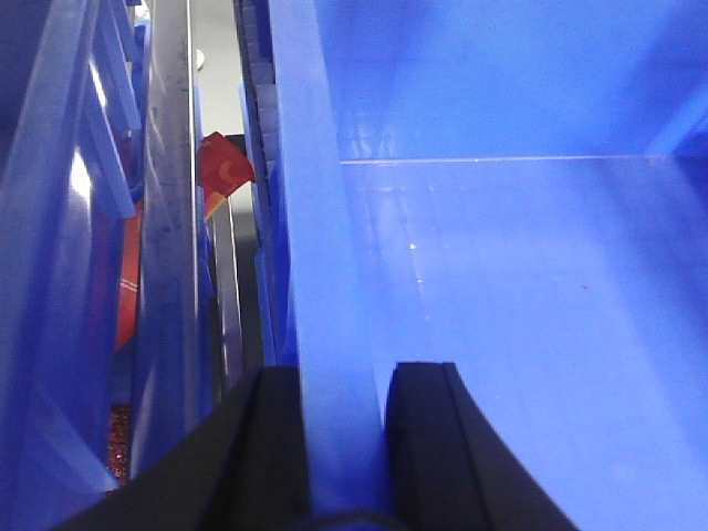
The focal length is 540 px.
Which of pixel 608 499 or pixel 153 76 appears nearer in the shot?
pixel 608 499

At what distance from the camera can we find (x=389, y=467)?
9.5 centimetres

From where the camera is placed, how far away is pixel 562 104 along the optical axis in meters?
0.332

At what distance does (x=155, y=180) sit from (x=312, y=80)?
22.4cm

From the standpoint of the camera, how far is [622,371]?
300 mm

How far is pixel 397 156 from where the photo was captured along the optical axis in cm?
35.3

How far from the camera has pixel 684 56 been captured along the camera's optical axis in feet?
1.022

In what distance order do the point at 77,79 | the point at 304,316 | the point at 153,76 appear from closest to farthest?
the point at 304,316
the point at 77,79
the point at 153,76

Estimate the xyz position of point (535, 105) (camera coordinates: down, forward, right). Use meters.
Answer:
(-0.080, 0.328, 0.115)

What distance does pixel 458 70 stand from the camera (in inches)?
11.76

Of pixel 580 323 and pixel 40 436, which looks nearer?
pixel 40 436

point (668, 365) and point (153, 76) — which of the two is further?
point (153, 76)

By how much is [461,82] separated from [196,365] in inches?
8.38

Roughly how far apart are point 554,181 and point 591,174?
29 millimetres

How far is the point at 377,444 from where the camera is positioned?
0.097m

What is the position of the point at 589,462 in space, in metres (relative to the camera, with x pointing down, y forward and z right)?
(0.109, 0.269, 0.120)

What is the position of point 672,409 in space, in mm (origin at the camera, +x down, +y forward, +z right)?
(91, 295, 176)

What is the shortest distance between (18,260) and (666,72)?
34.2cm

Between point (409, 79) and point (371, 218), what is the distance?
3.27 inches

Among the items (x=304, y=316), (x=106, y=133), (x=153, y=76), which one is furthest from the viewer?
(x=153, y=76)

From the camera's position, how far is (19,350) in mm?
144

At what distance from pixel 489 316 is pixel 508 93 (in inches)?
5.06

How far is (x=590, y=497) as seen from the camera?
26.1cm
